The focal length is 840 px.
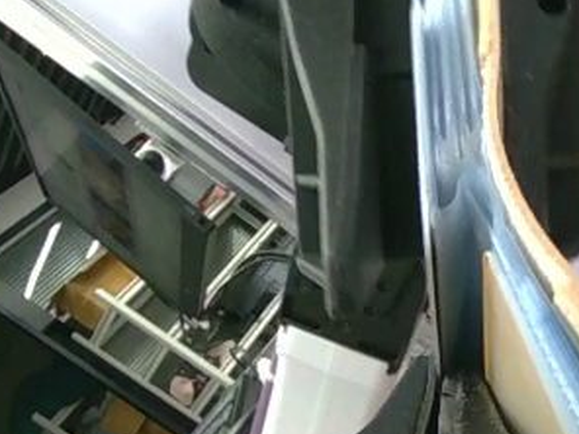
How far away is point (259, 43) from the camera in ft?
1.020

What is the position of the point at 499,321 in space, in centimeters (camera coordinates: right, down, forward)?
(3.0, 1.5, 11.5)

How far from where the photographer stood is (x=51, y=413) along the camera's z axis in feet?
15.494

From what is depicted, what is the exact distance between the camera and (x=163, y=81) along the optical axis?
2.548 feet

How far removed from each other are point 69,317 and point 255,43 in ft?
14.728

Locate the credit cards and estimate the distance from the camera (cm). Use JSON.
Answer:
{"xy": [450, 100], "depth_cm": 13.0}

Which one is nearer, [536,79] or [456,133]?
[456,133]

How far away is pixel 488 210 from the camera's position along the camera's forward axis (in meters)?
0.120

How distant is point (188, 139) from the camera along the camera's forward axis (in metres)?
0.770

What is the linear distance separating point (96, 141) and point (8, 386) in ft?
14.499

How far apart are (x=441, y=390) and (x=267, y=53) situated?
207 mm

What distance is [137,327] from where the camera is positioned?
4526 millimetres

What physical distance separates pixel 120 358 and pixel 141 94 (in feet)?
13.042

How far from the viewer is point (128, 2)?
75.1cm

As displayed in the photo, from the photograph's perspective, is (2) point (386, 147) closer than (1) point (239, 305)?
Yes

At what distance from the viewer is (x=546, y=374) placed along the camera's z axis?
98mm

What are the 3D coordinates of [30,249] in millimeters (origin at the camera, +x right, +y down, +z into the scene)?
(-1297, 178, 4762)

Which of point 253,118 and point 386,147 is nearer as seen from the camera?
point 386,147
